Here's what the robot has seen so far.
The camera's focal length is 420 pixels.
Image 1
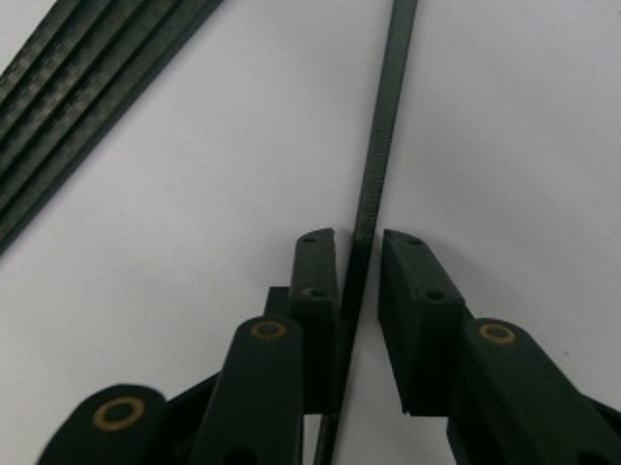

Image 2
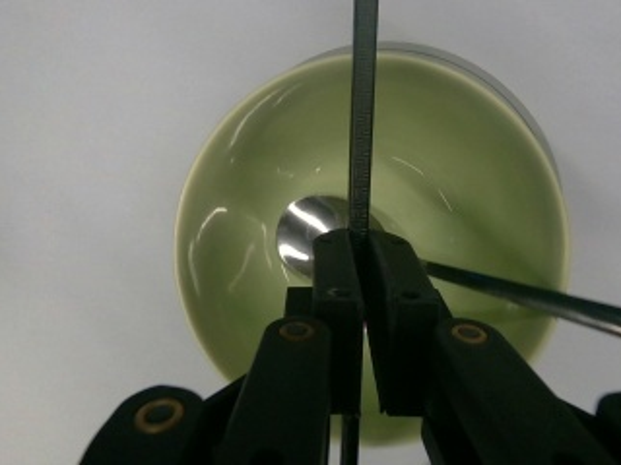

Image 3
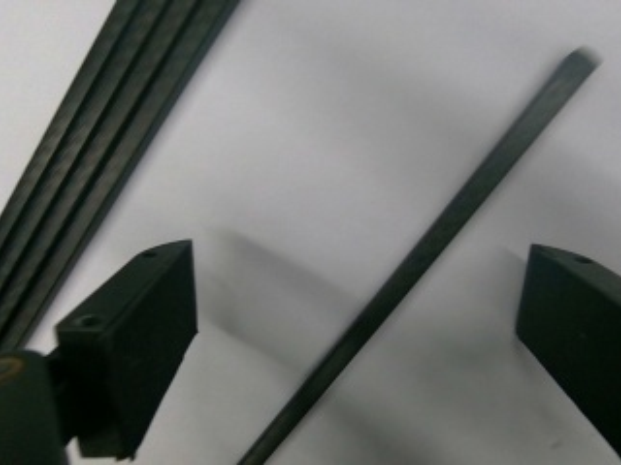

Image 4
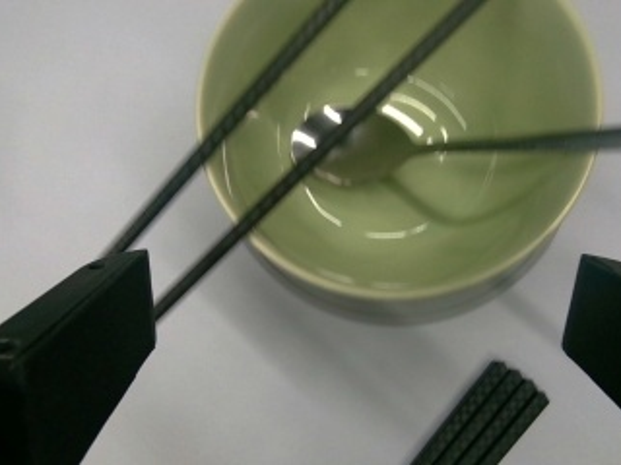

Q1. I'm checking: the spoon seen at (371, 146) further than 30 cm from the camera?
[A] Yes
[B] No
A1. [B] No

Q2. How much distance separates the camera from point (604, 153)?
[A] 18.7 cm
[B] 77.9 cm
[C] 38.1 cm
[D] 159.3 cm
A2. [A] 18.7 cm

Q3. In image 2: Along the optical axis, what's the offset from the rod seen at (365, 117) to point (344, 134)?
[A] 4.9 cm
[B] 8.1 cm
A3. [B] 8.1 cm

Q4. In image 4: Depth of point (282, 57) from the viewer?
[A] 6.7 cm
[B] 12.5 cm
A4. [B] 12.5 cm

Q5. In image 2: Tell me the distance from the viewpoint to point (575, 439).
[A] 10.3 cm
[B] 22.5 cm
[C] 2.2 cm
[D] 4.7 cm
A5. [D] 4.7 cm

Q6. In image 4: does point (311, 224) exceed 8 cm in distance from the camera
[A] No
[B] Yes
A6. [B] Yes

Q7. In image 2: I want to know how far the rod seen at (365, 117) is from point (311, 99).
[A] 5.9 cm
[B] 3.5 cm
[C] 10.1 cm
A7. [A] 5.9 cm

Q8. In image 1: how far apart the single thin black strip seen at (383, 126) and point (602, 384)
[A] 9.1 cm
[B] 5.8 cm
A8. [A] 9.1 cm

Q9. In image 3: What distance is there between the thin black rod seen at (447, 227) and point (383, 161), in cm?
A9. 2.2 cm

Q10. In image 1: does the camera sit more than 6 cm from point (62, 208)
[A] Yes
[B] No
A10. [A] Yes

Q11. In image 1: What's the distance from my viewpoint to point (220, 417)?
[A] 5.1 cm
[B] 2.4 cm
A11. [A] 5.1 cm

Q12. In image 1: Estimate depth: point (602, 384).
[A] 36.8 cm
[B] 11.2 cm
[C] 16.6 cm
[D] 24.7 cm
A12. [B] 11.2 cm

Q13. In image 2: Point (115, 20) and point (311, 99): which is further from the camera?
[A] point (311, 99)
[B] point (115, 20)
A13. [B] point (115, 20)

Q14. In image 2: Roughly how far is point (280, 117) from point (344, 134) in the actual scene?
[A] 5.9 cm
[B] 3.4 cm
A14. [B] 3.4 cm

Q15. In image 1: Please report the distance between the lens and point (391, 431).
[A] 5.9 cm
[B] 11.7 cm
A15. [B] 11.7 cm

